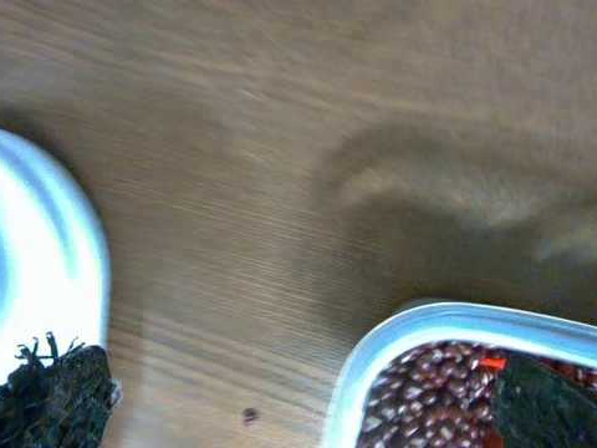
In this image, the depth of the surface at column 409, row 255 is roughly 8.2 inches.
The direct distance between the surface at column 444, row 213 and the surface at column 343, row 31 works out to 4.1 inches.
The range from the camera to the surface at column 444, row 213 is 8.0 inches.
Measured point to point, the surface at column 409, row 255 and the surface at column 14, row 208 are 7.8 inches apart.
Along the camera's viewing axis, the surface at column 18, row 326 is 8.3 inches out.
From where the picture was taken, the surface at column 343, row 31 is about 7.8 inches away.
